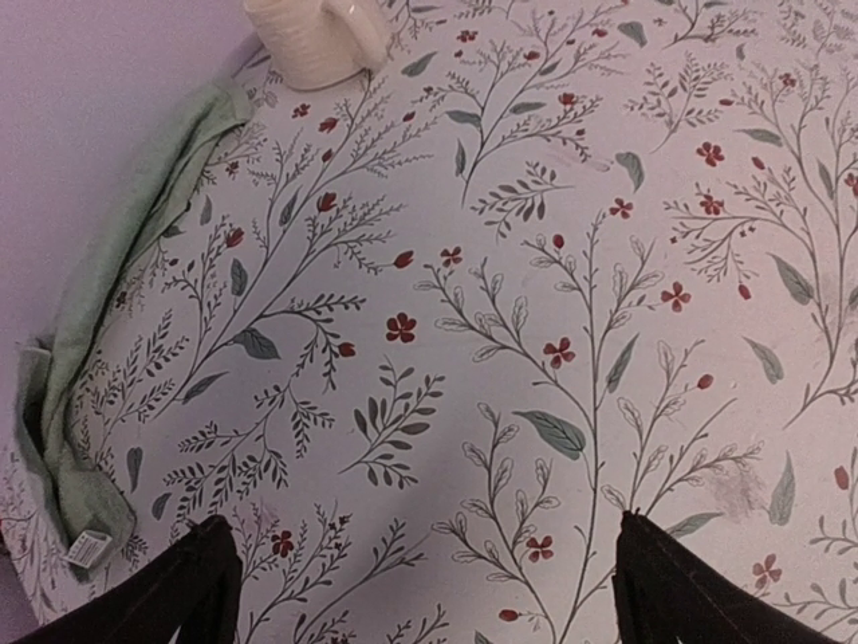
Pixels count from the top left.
Operator: Which side of the cream mug at [319, 40] is the midpoint between the small white tag at [85, 553] and the cream mug at [319, 40], left or right?
Robot: left
Operator: If the cream mug at [319, 40] is struck on the side facing away from the small white tag at [85, 553], which way does it get knocked from the camera's view, left or right?
Robot: left
Operator: To centre the sage green towel at [82, 499] in view, should the wrist camera pan right or left?
Robot: left
